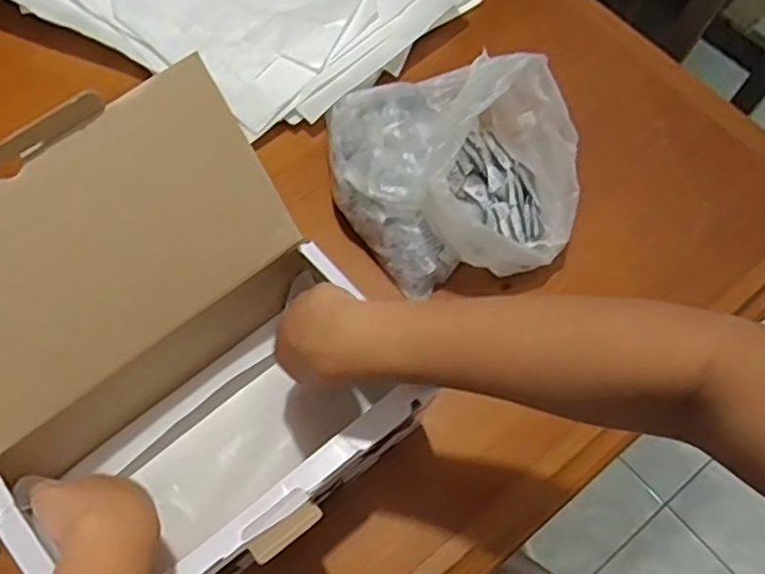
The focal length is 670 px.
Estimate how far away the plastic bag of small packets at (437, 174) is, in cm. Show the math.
Endpoints: (329, 174), (578, 174)
Physical span ≈ 20.9 cm
Apparent span = 578 − 329 = 249 px
Depth = focal length × physical span / apparent span = 670 × 20.9 / 249 = 56.2 cm
